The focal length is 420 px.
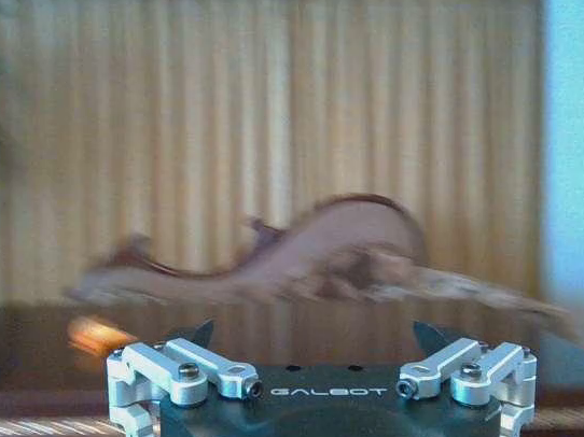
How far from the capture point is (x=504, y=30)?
8.585 ft

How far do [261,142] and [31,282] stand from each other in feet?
5.315

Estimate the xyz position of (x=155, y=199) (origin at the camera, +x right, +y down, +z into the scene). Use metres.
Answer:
(-0.817, -0.113, 2.536)

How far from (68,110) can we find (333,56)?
5.321ft

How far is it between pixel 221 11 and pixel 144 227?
1.374 meters

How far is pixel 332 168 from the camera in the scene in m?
2.589

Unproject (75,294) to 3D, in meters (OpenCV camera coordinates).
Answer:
(-0.984, 0.346, 1.904)

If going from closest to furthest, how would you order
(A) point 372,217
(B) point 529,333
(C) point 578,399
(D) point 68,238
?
(C) point 578,399 → (B) point 529,333 → (A) point 372,217 → (D) point 68,238

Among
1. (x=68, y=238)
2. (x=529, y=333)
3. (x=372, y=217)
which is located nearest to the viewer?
(x=529, y=333)

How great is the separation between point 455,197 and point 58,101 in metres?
2.464

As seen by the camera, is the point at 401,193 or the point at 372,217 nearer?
the point at 372,217

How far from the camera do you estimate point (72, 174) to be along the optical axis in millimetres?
2526

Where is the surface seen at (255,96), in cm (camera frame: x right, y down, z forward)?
(-21.5, -72.9, 253.6)

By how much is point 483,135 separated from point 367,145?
71.1 cm

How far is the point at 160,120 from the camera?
2.533 metres

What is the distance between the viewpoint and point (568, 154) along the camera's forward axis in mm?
2023

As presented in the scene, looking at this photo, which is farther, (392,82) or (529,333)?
(392,82)

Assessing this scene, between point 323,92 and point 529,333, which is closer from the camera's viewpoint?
point 529,333

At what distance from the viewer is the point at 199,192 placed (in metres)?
2.539

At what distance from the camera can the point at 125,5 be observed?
253.2 cm

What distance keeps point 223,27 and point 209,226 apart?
47.10 inches

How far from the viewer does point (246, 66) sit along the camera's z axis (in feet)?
8.337

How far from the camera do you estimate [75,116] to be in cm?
252.2
